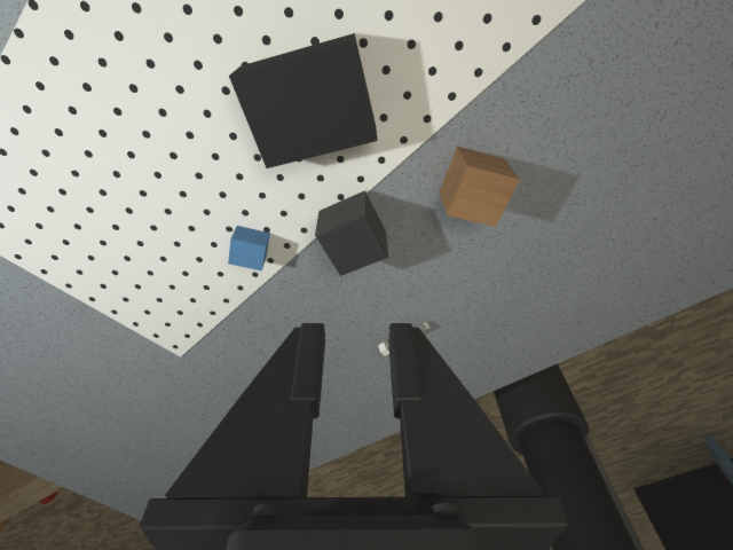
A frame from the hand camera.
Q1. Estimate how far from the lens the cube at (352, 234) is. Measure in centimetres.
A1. ~30.0 cm

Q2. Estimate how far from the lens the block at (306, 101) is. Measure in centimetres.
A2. ~25.5 cm

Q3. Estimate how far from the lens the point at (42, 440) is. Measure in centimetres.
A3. ~51.3 cm

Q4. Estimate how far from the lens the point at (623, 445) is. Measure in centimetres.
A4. ~203.5 cm

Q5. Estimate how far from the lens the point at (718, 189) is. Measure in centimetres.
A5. ~32.8 cm

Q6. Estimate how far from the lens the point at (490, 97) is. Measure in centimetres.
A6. ~28.6 cm

